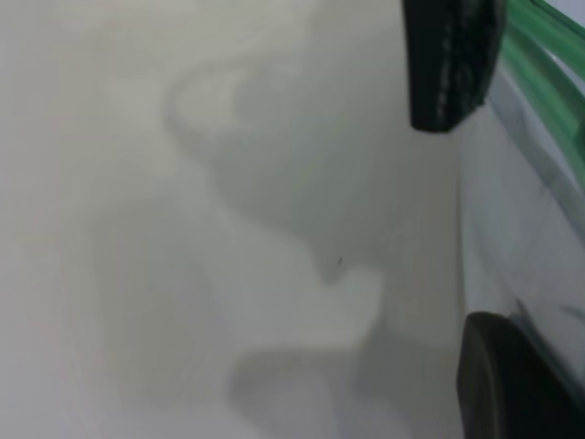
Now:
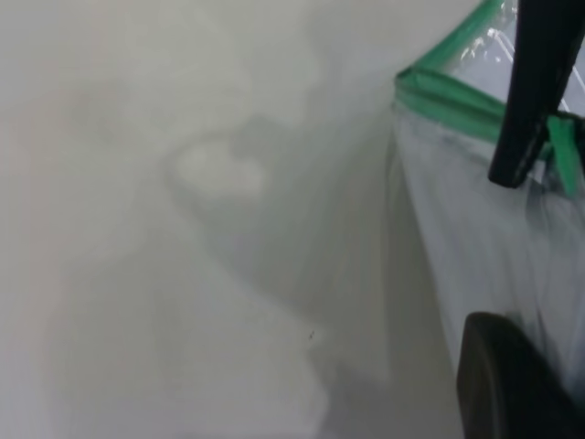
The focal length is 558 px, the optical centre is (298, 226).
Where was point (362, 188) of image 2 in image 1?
[372, 109]
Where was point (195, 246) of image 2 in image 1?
[208, 197]
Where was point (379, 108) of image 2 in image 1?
[381, 16]
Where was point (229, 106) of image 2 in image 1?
[221, 42]
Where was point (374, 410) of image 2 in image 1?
[409, 334]
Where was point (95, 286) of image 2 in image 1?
[118, 251]
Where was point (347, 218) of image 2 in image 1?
[360, 143]
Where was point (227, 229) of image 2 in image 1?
[238, 174]
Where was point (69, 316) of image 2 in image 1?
[99, 283]
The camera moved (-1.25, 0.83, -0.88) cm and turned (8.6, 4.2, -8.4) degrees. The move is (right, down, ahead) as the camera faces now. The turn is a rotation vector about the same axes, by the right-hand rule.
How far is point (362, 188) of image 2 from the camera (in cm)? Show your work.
Match in image 1: (372, 109)
Lens distortion: small
With the camera's turn undone = (372, 109) rotated by (-8.6, -4.2, 8.4) degrees = (340, 203)
Parallax in x = 340 - 362 = -22 px
Pixels from centre = 340 - 298 = 42 px
Depth = (focal length * move right - pixels from centre * move ahead) / parallax = (558 * (-1.25) - 42 * (-0.88)) / (-22) = (-697.5 - (-36.96)) / (-22) = -660.54 / (-22) = 30.0 cm
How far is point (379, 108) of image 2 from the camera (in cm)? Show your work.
Match in image 1: (381, 16)
Lens distortion: small
With the camera's turn undone = (381, 16) rotated by (-8.6, -4.2, 8.4) degrees = (359, 119)
Parallax in x = 359 - 379 = -20 px
Pixels from centre = 359 - 298 = 61 px
Depth = (focal length * move right - pixels from centre * move ahead) / parallax = (558 * (-1.25) - 61 * (-0.88)) / (-20) = (-697.5 - (-53.68)) / (-20) = -643.82 / (-20) = 32.2 cm
